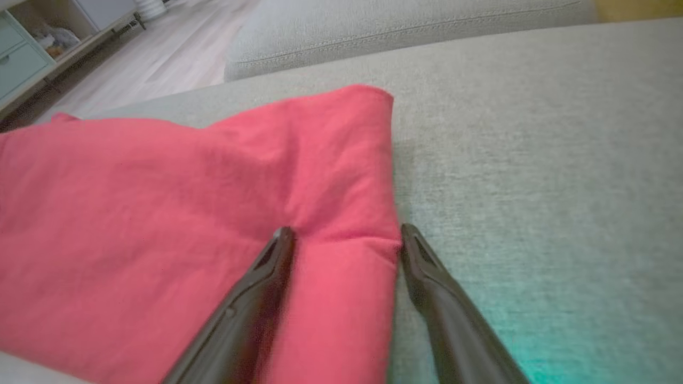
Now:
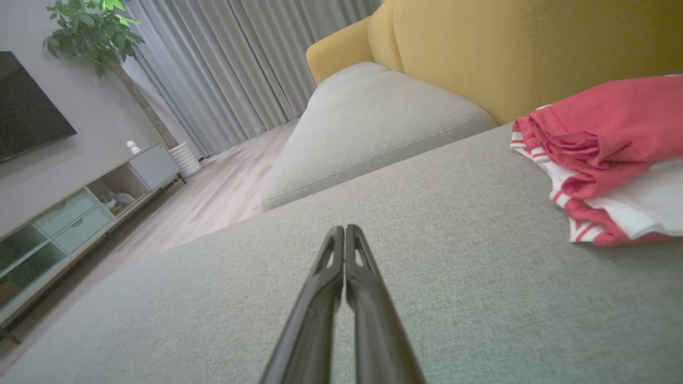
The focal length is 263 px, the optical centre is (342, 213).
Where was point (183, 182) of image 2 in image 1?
[142, 27]
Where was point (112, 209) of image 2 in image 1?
[49, 48]
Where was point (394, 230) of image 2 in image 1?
[481, 187]
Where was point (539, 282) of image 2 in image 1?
out of view
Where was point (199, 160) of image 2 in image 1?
[164, 0]
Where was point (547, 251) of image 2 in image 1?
out of view
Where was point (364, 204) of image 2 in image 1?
[405, 105]
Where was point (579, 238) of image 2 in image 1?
out of view
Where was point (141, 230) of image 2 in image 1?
[89, 82]
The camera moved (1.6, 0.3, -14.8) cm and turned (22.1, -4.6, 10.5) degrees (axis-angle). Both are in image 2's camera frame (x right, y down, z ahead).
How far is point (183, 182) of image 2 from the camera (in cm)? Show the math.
In image 1: (142, 27)
Lens distortion: too large to triangulate
Depth by eye ≈ 288.8 cm
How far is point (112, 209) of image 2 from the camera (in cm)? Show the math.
In image 1: (49, 48)
Lens distortion: too large to triangulate
Depth by eye ≈ 214.1 cm
